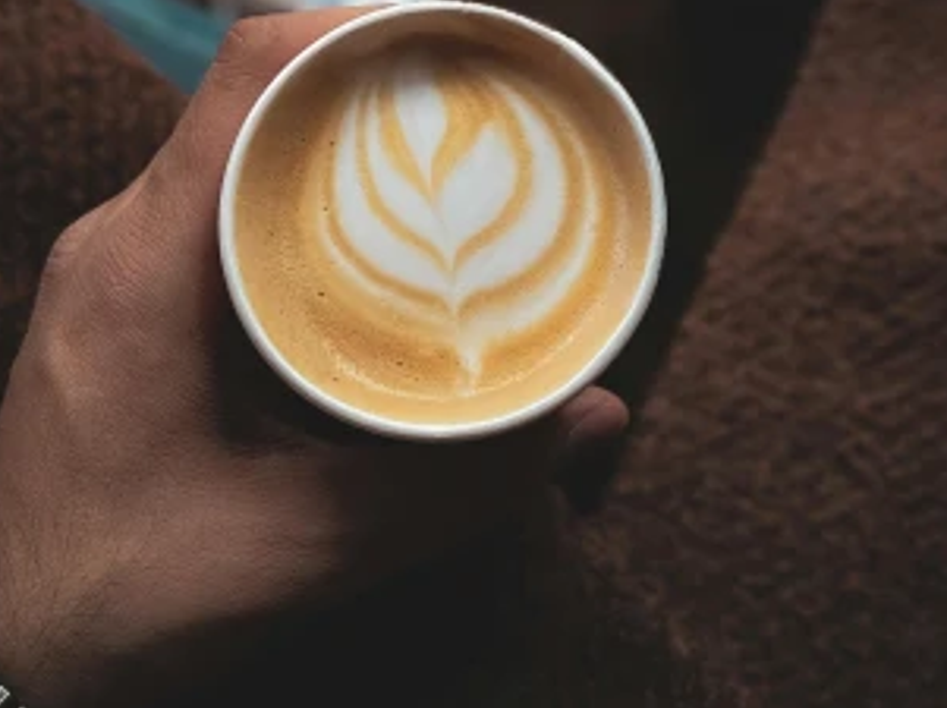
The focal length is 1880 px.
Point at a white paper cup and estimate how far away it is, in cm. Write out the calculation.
Location: (407, 33)
Edges: (429, 438), (454, 1)
Span in the image = sqrt((454 - 429)^2 + (438 - 1)^2) = 438 px
Real span ≈ 8.8 cm
Depth = focal length * real span / span in the image = 1880 * 8.8 / 438 = 37.8 cm
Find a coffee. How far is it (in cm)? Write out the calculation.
Location: (445, 218)
Edges: (240, 297), (646, 143)
Span in the image = sqrt((646 - 240)^2 + (297 - 143)^2) = 434 px
Real span ≈ 8.8 cm
Depth = focal length * real span / span in the image = 1880 * 8.8 / 434 = 38.1 cm
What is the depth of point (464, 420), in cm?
37.6
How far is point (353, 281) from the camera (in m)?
0.382
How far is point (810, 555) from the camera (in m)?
0.475
